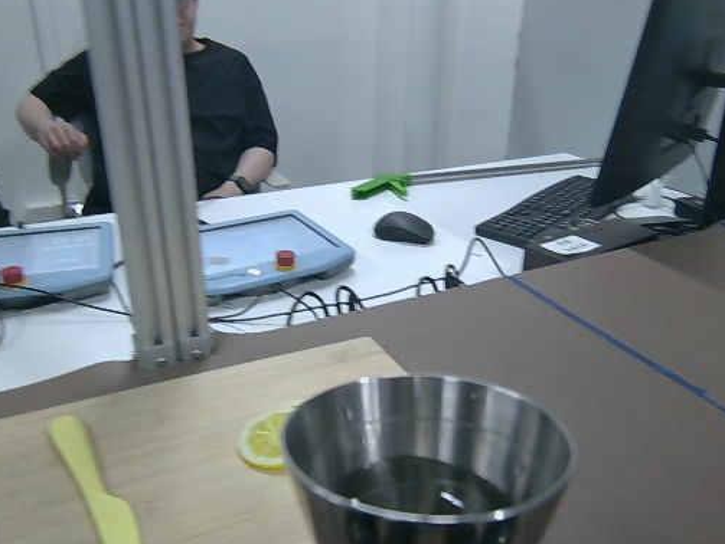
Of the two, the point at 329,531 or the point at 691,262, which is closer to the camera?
the point at 329,531

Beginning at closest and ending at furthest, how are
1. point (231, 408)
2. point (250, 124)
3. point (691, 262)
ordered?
point (231, 408), point (691, 262), point (250, 124)

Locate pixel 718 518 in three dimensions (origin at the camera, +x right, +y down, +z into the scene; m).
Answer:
(0.245, 0.170, 0.454)

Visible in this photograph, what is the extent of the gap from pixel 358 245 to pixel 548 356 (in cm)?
54.2

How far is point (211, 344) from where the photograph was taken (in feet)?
1.975

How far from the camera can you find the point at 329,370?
0.571 metres

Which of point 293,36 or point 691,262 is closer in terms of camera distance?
point 691,262

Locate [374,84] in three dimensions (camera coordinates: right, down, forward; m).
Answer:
(0.047, -0.766, 2.765)

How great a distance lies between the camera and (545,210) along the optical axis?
49.77 inches

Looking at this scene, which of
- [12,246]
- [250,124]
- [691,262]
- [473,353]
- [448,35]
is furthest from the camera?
[448,35]

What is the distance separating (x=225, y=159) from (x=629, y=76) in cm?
116.0

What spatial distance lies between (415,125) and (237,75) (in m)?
1.027

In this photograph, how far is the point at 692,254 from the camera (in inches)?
34.91

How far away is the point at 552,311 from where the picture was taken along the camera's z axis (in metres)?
0.724

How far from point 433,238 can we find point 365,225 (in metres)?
0.134

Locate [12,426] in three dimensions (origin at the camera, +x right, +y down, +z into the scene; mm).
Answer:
(-256, 113, 485)

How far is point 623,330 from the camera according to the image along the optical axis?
2.276ft

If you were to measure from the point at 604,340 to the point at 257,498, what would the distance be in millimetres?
401

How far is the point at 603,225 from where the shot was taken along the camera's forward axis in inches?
42.40

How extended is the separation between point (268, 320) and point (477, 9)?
1.876 meters

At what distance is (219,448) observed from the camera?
18.66 inches

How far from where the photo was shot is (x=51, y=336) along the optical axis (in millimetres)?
836

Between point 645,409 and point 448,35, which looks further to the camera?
point 448,35
